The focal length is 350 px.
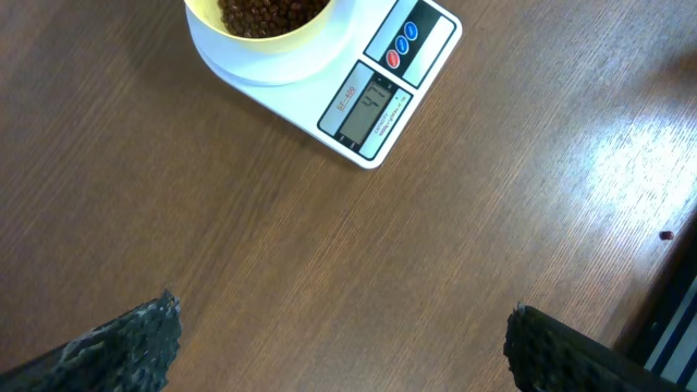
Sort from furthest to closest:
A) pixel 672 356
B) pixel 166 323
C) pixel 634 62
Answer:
pixel 634 62 > pixel 672 356 > pixel 166 323

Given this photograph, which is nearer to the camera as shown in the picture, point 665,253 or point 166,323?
point 166,323

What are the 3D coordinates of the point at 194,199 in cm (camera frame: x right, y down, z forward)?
(-13.7, 0.3, 31.2)

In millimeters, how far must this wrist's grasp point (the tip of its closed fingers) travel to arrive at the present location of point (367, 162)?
210

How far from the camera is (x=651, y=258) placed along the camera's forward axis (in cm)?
29.6

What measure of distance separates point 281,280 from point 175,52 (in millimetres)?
230

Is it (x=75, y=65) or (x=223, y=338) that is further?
(x=75, y=65)

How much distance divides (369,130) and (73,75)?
11.08 inches

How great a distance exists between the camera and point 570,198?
0.30 metres

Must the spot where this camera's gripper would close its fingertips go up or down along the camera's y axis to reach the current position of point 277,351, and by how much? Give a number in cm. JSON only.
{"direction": "down", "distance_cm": 9.8}

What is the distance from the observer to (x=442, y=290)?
0.30 m

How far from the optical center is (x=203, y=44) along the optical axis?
0.941 ft

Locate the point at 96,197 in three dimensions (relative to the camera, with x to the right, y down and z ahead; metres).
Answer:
(-0.228, 0.001, 0.316)

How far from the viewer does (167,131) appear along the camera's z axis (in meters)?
0.32

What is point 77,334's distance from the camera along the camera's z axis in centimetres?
30.6

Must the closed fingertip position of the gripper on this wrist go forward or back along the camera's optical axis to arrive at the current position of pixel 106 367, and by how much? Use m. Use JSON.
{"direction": "back", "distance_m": 0.028}

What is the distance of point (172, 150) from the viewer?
1.039ft

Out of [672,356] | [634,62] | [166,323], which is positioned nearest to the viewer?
[166,323]

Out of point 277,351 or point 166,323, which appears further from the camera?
point 277,351

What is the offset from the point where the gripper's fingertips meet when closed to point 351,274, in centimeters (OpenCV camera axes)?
(0.3, 3.3, 20.8)

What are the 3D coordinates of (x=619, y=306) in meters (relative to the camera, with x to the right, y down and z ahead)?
(0.227, 0.092, 0.294)

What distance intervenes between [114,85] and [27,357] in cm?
25.2

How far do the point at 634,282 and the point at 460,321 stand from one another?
0.15m

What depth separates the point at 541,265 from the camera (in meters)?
0.30

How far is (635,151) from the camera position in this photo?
30.4cm

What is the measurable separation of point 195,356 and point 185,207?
12.9 cm

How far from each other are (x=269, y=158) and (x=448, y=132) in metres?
0.16
